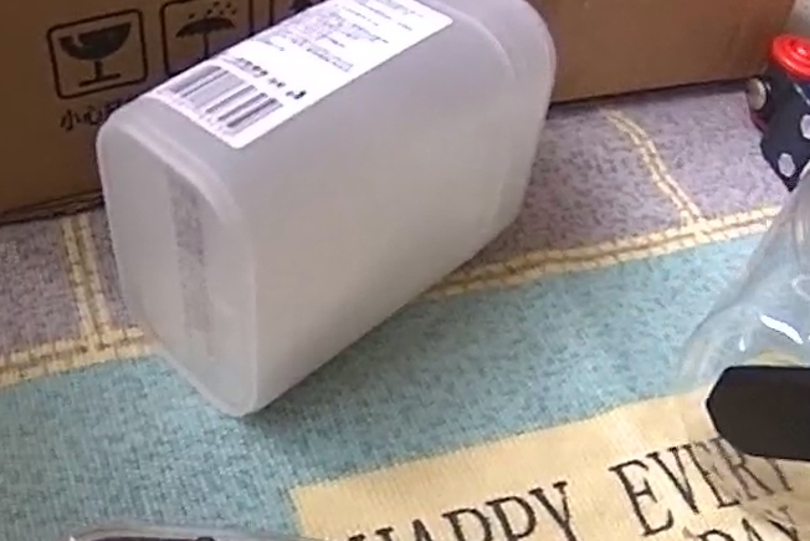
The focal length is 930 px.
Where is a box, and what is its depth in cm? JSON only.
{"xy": [34, 10], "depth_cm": 17.0}
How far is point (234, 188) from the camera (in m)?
0.139
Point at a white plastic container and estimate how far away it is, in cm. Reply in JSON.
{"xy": [296, 184], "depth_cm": 14.5}
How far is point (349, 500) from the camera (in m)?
0.173
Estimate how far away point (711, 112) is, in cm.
24.9
